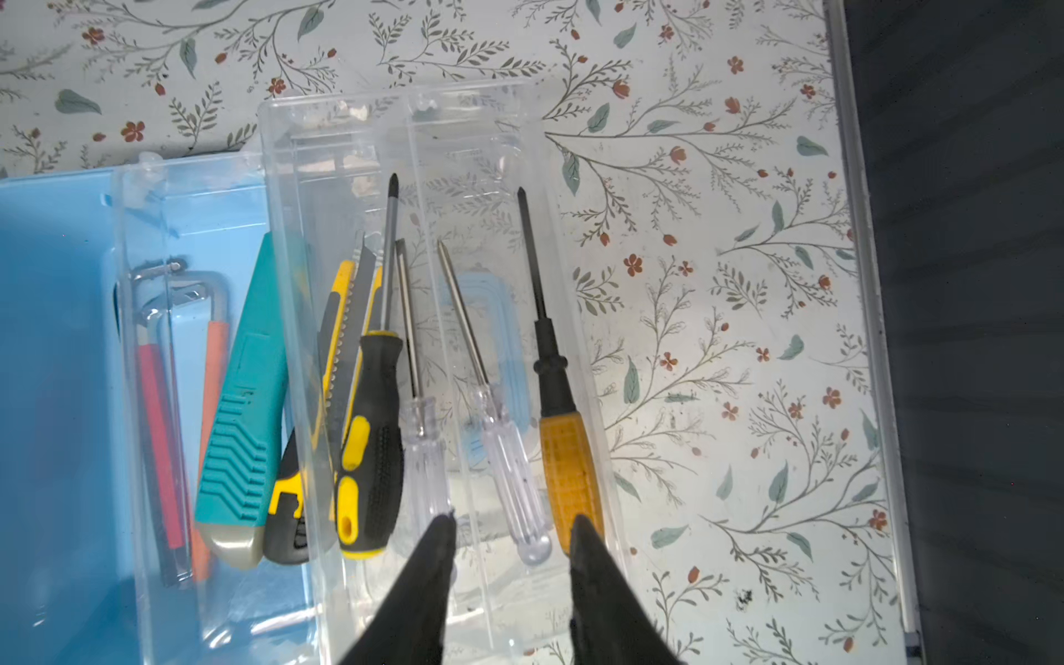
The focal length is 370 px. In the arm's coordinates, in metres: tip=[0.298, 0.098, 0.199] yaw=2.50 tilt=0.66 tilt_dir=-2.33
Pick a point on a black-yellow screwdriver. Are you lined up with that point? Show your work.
Black-yellow screwdriver: at (374, 431)
Spot straight below the gripper: (486, 447)
Error right in the picture ≈ -0.048 m
Error up in the picture ≈ 0.021 m
Picture right, in the arm's axes = (cos(yaw), sin(yaw)) = (cos(2.50), sin(2.50)) = (-0.801, 0.598)
Picture up, in the arm's axes = (-sin(yaw), cos(yaw)) = (-0.598, -0.801)
Move = error right * picture right + error up * picture up = -0.048 * (-0.801, 0.598) + 0.021 * (-0.598, -0.801) = (0.026, -0.046) m
Goal = tip + move = (0.298, 0.098) + (0.026, -0.046) = (0.324, 0.052) m
Length of the move = sqrt(0.026^2 + (-0.046)^2) = 0.053 m
Lined up (within 0.02 m)? 0.053 >= 0.02, so no
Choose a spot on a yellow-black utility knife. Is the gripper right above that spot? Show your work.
Yellow-black utility knife: at (284, 500)
Spot straight below the gripper: (486, 447)
Error right in the picture ≈ -0.099 m
Error up in the picture ≈ -0.011 m
Picture right, in the arm's axes = (cos(yaw), sin(yaw)) = (cos(2.50), sin(2.50)) = (-0.801, 0.598)
Picture up, in the arm's axes = (-sin(yaw), cos(yaw)) = (-0.598, -0.801)
Move = error right * picture right + error up * picture up = -0.099 * (-0.801, 0.598) + (-0.011) * (-0.598, -0.801) = (0.086, -0.050) m
Goal = tip + move = (0.298, 0.098) + (0.086, -0.050) = (0.384, 0.048) m
Length of the move = sqrt(0.086^2 + (-0.050)^2) = 0.099 m
Lined up (within 0.02 m)? 0.099 >= 0.02, so no
